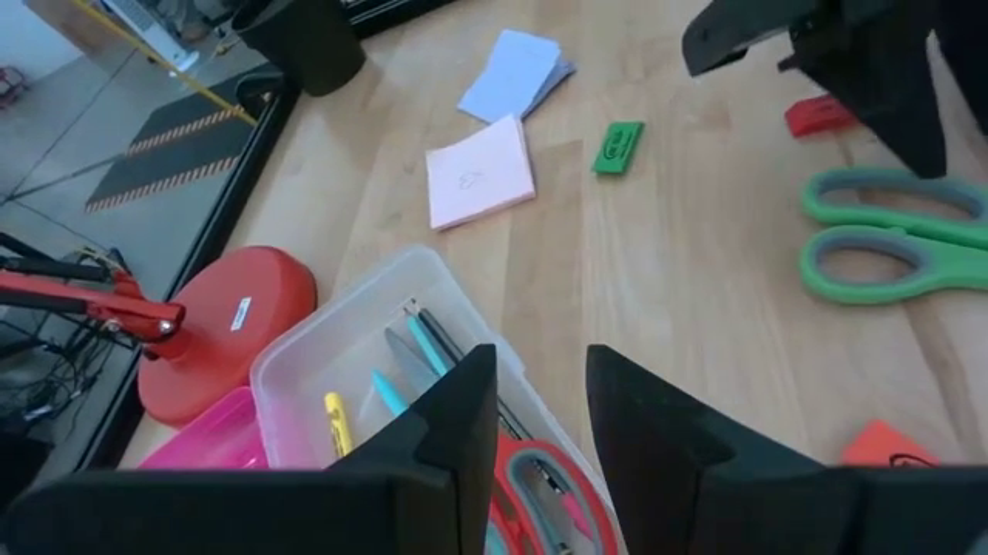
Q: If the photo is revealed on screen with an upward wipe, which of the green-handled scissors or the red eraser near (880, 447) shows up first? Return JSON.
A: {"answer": "the red eraser"}
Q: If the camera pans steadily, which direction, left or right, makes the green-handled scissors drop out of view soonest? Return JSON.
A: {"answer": "left"}
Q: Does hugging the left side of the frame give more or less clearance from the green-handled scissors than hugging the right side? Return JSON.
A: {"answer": "more"}
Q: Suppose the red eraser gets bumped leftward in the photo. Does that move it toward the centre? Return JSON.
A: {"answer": "yes"}
